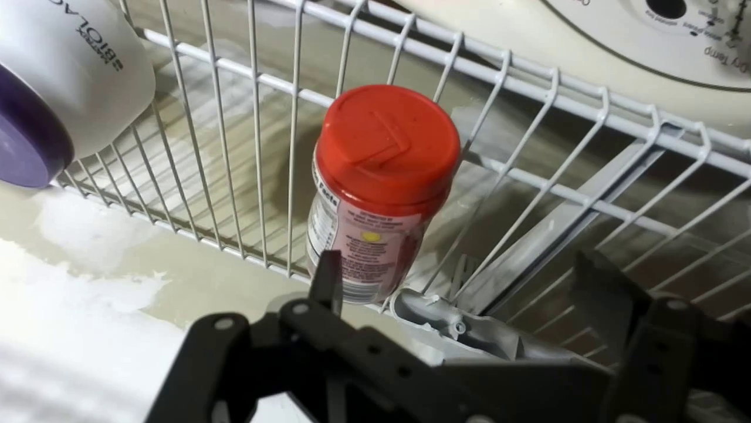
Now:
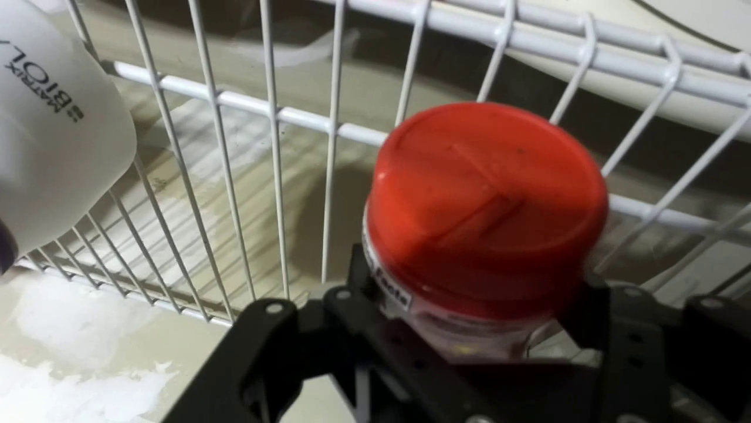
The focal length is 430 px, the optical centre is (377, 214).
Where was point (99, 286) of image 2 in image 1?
[110, 205]
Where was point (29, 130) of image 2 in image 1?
[88, 74]
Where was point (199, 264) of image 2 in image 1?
[195, 195]
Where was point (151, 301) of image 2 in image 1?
[153, 220]
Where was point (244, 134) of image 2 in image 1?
[240, 87]
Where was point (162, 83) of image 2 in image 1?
[177, 48]
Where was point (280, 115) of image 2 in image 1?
[259, 79]
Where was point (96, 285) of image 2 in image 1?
[107, 204]
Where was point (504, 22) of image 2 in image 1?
[400, 34]
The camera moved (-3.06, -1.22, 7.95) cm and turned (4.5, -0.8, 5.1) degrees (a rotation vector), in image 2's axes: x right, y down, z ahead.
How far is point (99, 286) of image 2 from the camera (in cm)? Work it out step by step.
Match in image 1: (110, 205)
Lens distortion: small
Corrected for the turn = (110, 205) rotated by (-4.5, 0.8, -5.1) degrees = (119, 262)
Disparity in y = 262 − 286 = -24 px
Pixels from centre = 262 − 214 = 48 px
Depth = (focal length × move down − pixels from centre × move ahead) / disparity = (430 × (-1.22) − 48 × 7.95) / (-24) = (-524.6 − 381.6) / (-24) = -906.2 / (-24) = 37.8 cm
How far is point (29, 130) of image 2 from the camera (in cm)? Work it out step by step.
Match in image 1: (88, 74)
Lens distortion: small
Corrected for the turn = (88, 74) rotated by (-4.5, 0.8, -5.1) degrees = (93, 137)
Disparity in x = 93 − 29 = 64 px
Pixels from centre = 93 − 377 = -284 px
Depth = (focal length × move right − pixels from centre × move ahead) / disparity = (430 × (-3.06) − (-284) × 7.95) / 64 = (-1315.8 − (-2257.8)) / 64 = 942 / 64 = 14.7 cm
